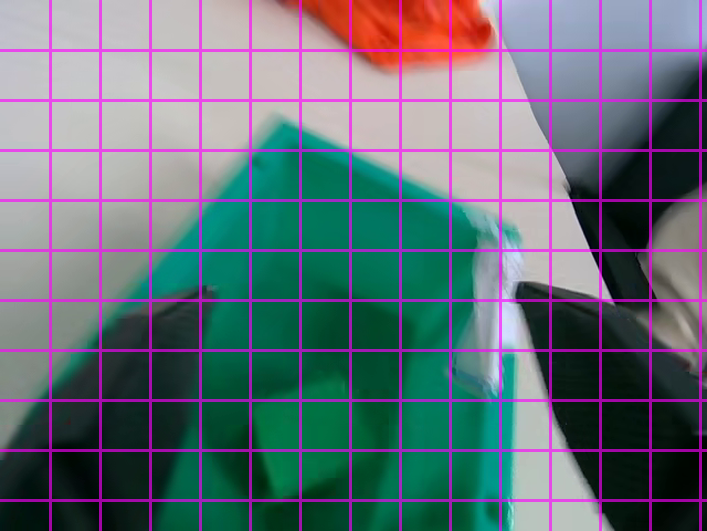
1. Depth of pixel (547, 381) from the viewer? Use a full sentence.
The range from the camera to pixel (547, 381) is 8.8 centimeters.
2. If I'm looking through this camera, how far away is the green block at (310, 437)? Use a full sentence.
The green block at (310, 437) lies at roughly 16.0 centimeters from the camera.
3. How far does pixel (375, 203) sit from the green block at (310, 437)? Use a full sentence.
Measured in 3D, the distance from the green block at (310, 437) to pixel (375, 203) is 10.1 centimeters.
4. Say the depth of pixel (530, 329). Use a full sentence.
Seen from the camera, pixel (530, 329) lies at a depth of 9.7 centimeters.
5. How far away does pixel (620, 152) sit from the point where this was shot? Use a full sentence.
Pixel (620, 152) sits 84.2 centimeters from the camera.
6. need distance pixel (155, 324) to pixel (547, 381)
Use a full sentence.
A straight line from pixel (155, 324) to pixel (547, 381) would be 7.5 centimeters long.
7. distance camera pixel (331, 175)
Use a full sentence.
The camera sees pixel (331, 175) at a depth of 19.0 centimeters.
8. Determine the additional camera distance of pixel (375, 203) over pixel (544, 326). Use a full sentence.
The depth of pixel (375, 203) exceeds that of pixel (544, 326) by 10.7 centimeters.
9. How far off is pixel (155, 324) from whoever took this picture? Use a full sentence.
From the viewpoint of this photo, pixel (155, 324) is 7.2 centimeters away.
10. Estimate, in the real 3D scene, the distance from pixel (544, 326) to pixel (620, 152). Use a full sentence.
The 3D distance between pixel (544, 326) and pixel (620, 152) comes to 92.6 centimeters.
